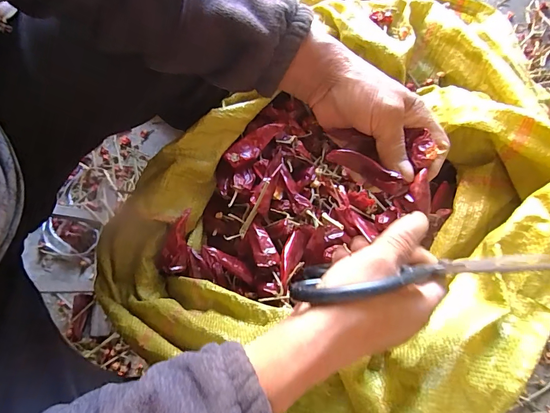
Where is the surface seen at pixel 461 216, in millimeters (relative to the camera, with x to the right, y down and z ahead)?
(230, 13, 441)

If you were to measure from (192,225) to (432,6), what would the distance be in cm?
45.9

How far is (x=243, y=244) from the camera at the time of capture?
0.46 metres

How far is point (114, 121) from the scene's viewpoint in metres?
0.53

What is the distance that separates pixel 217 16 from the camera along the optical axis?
0.916 feet

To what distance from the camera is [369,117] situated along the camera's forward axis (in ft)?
0.99

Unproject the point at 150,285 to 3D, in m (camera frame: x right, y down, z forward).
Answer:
(-0.155, 0.099, 0.461)

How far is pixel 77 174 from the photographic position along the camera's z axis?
795 mm

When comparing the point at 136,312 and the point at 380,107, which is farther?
the point at 136,312

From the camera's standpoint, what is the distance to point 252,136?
499 mm

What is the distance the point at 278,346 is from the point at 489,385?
192 millimetres

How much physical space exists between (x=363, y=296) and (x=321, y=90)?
0.18m

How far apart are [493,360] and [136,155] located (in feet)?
2.50

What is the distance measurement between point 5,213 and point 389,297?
1.147 ft

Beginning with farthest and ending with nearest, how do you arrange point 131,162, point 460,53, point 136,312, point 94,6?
point 131,162, point 460,53, point 136,312, point 94,6

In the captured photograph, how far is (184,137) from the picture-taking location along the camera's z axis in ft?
1.49

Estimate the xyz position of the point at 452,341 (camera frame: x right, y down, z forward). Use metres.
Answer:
(0.146, 0.112, 0.293)

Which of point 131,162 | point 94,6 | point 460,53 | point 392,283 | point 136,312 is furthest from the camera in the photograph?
point 131,162

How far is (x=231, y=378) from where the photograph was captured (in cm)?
20.3

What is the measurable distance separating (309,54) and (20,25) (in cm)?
27.1

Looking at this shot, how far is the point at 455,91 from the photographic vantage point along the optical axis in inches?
17.18

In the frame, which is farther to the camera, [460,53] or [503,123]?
[460,53]
